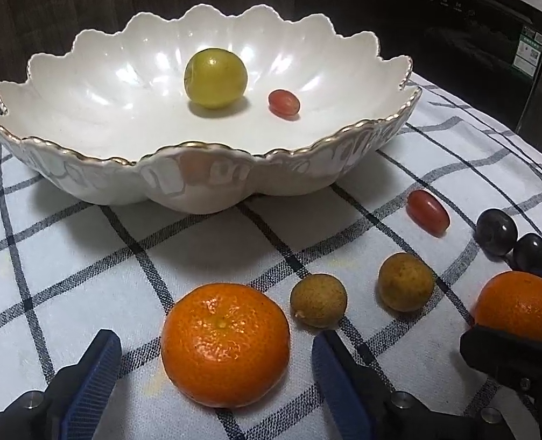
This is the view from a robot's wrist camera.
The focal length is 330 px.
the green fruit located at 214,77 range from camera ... 0.21 m
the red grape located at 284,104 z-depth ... 0.23 m
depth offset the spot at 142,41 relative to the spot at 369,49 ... 0.04 m
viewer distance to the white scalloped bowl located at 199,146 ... 0.10 m
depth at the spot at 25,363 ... 0.10 m
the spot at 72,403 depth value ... 0.06 m
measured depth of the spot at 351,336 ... 0.13 m
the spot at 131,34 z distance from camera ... 0.27 m
